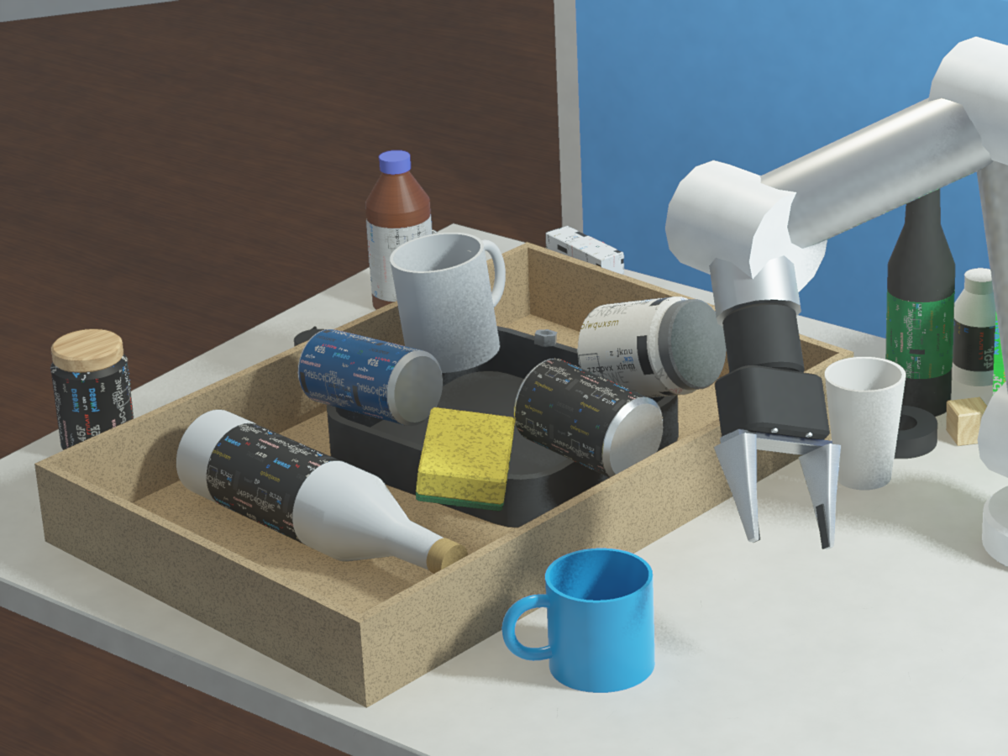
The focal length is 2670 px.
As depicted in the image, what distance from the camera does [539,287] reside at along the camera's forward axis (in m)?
2.615

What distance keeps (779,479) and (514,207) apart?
2314 millimetres

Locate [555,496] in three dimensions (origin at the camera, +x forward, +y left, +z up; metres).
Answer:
(2.246, -0.044, -0.100)

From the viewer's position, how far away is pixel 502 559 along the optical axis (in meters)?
2.085

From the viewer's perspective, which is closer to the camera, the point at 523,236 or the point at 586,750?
the point at 586,750

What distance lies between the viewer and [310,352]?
7.665 feet

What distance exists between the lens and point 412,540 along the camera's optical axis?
7.014 ft

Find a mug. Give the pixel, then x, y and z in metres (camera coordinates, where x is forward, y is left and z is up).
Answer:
(448, 297), at (2.378, 0.049, 0.072)

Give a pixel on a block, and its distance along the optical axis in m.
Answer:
(964, 419), 2.341 m

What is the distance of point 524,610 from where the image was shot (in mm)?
2012

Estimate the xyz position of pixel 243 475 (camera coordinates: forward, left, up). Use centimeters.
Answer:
(223.5, 21.9, -8.1)

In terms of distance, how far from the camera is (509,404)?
8.050ft

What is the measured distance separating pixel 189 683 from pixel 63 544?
21.6 cm

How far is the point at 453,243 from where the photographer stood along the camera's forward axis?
2442mm

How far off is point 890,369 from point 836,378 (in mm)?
47

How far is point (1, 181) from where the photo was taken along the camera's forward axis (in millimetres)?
4803

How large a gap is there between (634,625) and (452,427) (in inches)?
12.20

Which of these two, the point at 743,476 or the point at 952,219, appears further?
the point at 952,219

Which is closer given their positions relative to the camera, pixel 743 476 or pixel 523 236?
pixel 743 476
